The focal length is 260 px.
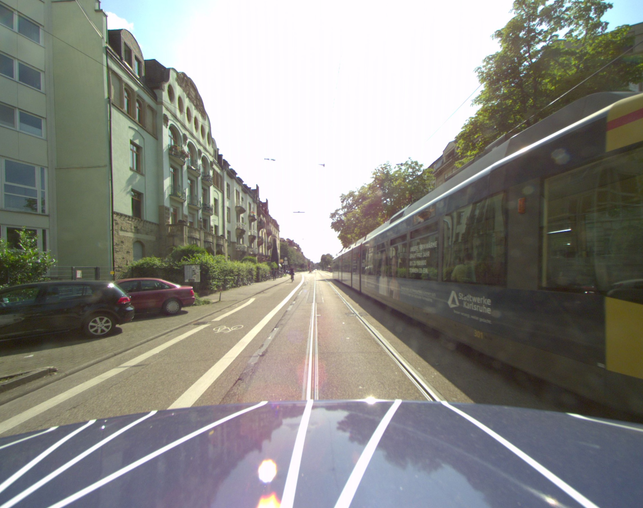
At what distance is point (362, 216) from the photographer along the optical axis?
2863cm

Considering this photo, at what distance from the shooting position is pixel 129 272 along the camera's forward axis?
17.1 meters

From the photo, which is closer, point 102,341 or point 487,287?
point 487,287

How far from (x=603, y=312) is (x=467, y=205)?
7.20ft

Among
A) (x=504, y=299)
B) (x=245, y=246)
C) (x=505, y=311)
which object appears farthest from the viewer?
(x=245, y=246)

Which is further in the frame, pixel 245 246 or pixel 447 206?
pixel 245 246

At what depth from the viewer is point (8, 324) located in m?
5.10

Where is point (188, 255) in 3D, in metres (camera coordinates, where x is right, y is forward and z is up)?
(-8.95, 16.98, -0.12)

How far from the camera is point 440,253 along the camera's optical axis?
5.02 metres

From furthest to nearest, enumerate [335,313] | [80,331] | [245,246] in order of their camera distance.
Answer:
[245,246], [335,313], [80,331]

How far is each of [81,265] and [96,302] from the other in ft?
42.1

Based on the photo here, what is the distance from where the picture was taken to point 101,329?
6.17m

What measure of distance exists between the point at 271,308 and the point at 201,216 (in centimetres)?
2027

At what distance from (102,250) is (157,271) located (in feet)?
11.2

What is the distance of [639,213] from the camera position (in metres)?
4.16

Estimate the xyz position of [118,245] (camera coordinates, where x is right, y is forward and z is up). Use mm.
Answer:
(-13150, 16251, 519)

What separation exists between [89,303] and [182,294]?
2.92 meters

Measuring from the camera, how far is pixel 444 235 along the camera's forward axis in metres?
5.38

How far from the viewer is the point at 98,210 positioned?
1543 centimetres

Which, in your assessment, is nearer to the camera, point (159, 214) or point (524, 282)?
point (524, 282)

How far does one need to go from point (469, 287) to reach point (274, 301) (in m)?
11.3

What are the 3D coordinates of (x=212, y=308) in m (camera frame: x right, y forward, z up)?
(-5.08, 11.73, -2.52)

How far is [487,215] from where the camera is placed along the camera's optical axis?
5637 mm
